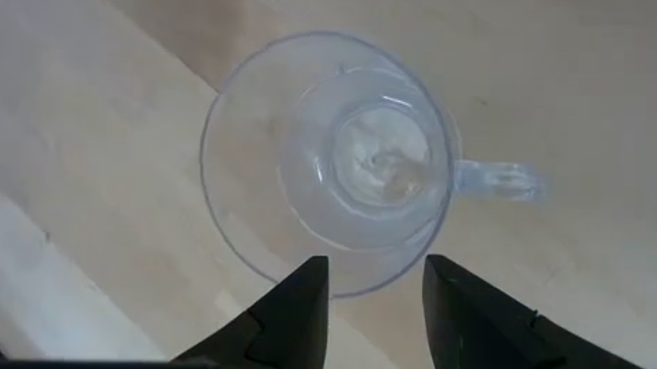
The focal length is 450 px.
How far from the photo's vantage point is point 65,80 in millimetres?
261

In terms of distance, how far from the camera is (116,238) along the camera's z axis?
0.256 meters

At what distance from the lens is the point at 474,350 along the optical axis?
0.074m

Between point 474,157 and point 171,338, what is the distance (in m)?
0.187

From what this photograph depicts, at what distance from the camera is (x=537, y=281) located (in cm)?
17.9

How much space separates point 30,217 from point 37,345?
3.29 inches

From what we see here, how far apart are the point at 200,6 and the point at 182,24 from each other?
1.4 cm

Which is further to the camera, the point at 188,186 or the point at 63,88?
the point at 63,88

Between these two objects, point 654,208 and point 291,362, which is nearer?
point 291,362

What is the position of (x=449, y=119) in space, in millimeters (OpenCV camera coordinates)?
(50, -27, 187)

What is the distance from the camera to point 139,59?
24.1 cm

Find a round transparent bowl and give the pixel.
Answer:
(331, 161)

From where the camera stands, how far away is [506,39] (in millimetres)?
177

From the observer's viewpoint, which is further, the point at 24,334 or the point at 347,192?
the point at 24,334

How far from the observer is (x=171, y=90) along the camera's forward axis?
236 mm

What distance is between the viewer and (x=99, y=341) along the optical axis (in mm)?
268

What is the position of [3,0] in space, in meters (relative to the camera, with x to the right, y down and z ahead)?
(-0.194, -0.110, 0.274)

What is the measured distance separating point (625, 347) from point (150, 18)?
26.3 cm
